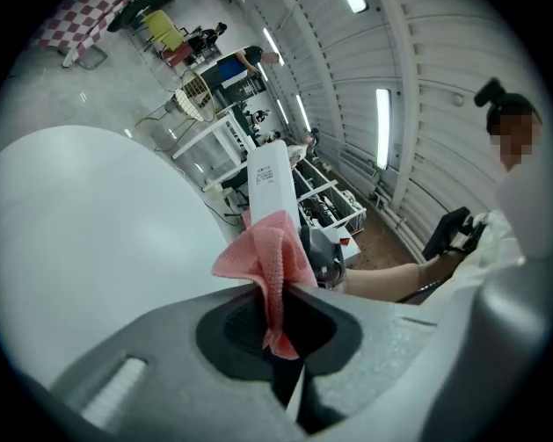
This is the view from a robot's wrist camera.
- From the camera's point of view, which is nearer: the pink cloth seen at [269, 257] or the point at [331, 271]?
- the pink cloth seen at [269, 257]
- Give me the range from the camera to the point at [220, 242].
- about 351 mm
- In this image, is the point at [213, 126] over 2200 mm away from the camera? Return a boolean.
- false
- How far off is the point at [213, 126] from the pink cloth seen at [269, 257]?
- about 1451 mm
